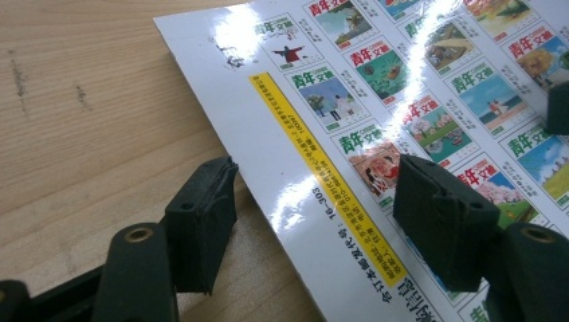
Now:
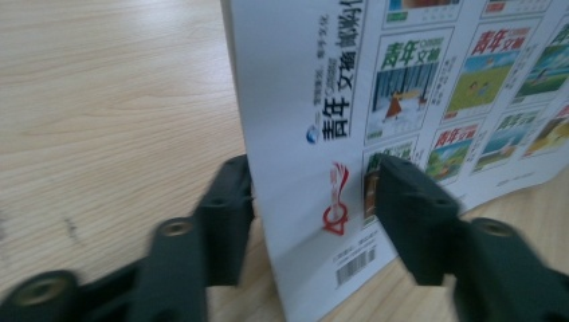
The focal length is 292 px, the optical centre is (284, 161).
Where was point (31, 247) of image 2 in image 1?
[46, 105]
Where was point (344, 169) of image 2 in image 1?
moved
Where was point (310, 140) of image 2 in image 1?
moved
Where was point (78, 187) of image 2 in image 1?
[89, 62]
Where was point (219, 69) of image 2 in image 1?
out of view
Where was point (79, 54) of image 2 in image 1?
out of view
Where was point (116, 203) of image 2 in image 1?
[122, 80]
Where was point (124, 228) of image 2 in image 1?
[127, 102]
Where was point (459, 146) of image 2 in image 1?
moved
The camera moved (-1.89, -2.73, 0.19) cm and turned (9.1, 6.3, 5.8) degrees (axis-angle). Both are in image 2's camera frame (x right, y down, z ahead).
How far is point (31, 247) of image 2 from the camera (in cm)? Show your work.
Match in image 1: (46, 105)
Lens distortion: small
Corrected for the turn = (46, 105) rotated by (-9.1, -6.3, -5.8) degrees = (-12, 177)
Parallax in y = 177 - 247 = -70 px
Pixels from centre = 177 - 161 = 16 px
Depth = (focal length * move down - pixels from centre * move ahead) / parallax = (292 * (-2.73) - 16 * 0.19) / (-70) = (-797.16 - 3.04) / (-70) = -800.2 / (-70) = 11.4 cm
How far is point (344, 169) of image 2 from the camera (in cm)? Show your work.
Match in image 1: it moved, so can't triangulate
Depth by eye: about 9.1 cm
